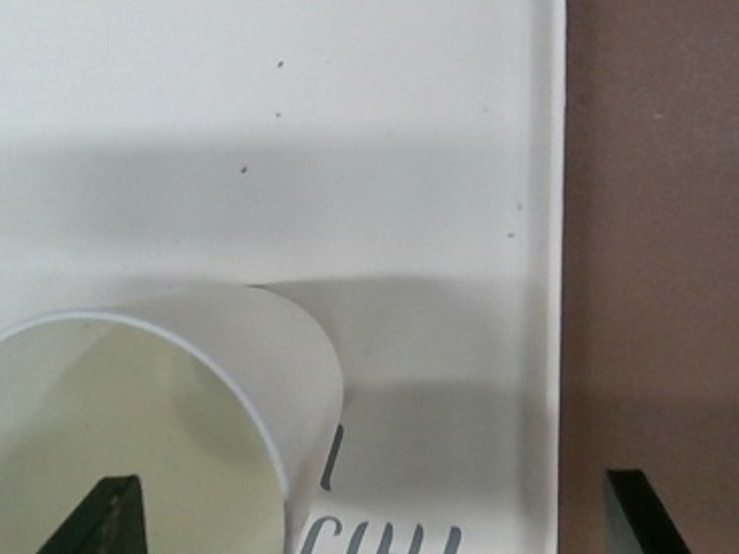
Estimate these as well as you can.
How much does the wrist need to advance for the fingertips to be even with the cup at <204, 391>? No need to be exact.
Answer: 7cm
find the forward offset of the tray at <109, 99> from the fingertips along the gripper's pointing direction
No need to be exact.
Answer: 8cm
How far is the tray at <109, 99> laterally from where the fingertips are? No need to be exact.
Answer: 8cm to the left
Is the gripper lined up with the cup at <204, 391> to within 2cm? (Y/N)
Answer: N
